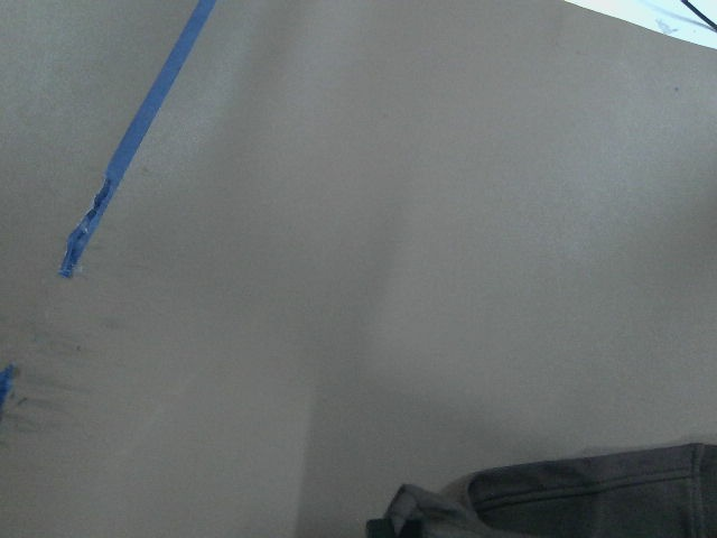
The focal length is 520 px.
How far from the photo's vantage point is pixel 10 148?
273 millimetres

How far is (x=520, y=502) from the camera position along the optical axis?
237 millimetres

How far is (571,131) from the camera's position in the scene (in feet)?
0.97

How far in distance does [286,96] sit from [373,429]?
0.18 meters

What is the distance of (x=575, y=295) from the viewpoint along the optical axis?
0.880ft

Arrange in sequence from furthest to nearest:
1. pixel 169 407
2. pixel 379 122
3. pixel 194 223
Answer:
pixel 379 122 > pixel 194 223 > pixel 169 407

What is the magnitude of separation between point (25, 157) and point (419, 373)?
23.3 cm

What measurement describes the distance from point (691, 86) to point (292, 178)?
242mm

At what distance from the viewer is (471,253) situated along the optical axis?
27.2 cm

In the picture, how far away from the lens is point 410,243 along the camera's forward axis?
0.27 metres

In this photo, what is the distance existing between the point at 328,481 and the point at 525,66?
0.25 metres

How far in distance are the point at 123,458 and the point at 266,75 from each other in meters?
0.21

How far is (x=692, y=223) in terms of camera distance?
11.14 inches

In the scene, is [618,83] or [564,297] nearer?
[564,297]

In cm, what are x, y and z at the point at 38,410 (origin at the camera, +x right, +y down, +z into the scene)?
(-14.7, 6.4, 23.8)

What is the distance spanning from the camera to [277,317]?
0.841ft

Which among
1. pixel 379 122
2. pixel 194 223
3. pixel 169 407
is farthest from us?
pixel 379 122

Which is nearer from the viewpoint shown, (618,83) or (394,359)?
(394,359)

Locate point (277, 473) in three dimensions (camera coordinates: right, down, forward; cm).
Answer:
(-3.7, 9.1, 23.7)

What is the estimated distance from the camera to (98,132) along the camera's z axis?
0.914 ft

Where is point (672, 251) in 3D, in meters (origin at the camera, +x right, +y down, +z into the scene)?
(0.168, -0.011, 0.278)

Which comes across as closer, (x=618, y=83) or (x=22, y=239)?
(x=22, y=239)

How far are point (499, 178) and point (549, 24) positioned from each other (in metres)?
0.11
